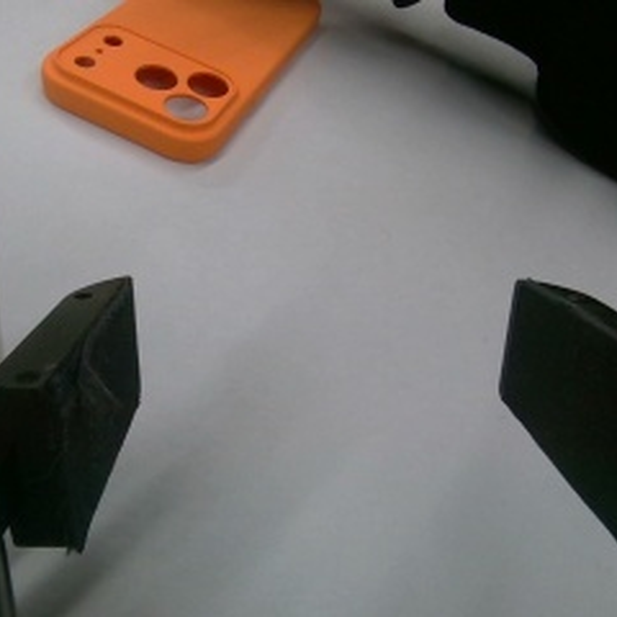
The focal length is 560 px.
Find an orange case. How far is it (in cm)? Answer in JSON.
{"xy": [163, 73], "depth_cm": 22.7}
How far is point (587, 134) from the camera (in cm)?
28.0
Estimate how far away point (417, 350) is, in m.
0.190
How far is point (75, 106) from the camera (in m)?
0.212
